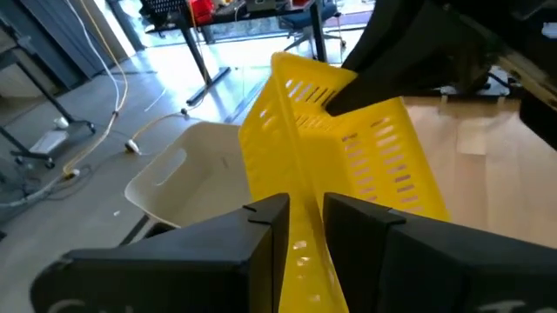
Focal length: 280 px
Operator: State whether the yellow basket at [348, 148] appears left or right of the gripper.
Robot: I'm going with right.
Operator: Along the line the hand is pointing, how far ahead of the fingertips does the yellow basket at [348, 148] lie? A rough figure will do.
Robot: 14 centimetres in the pointing direction.
